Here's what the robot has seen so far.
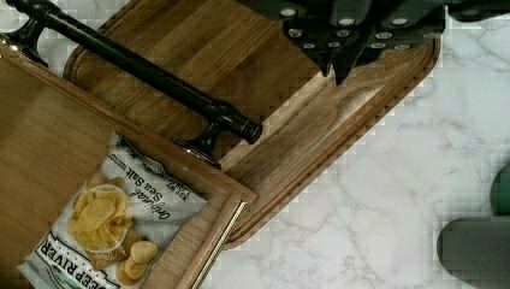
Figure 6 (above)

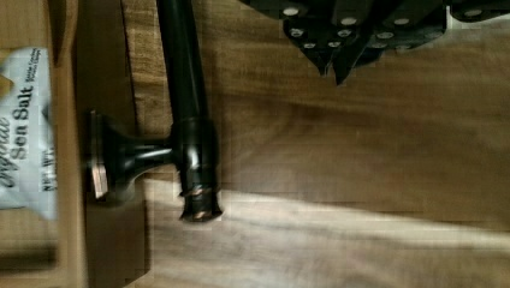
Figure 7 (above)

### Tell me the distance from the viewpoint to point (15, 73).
Estimated at 0.232 m.

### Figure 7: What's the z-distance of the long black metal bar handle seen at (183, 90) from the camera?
0.216 m or so.

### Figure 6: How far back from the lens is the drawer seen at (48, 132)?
Approximately 0.424 m.

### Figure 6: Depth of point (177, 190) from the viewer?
Maybe 0.371 m.

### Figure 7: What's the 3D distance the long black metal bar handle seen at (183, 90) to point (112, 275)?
I get 0.110 m.

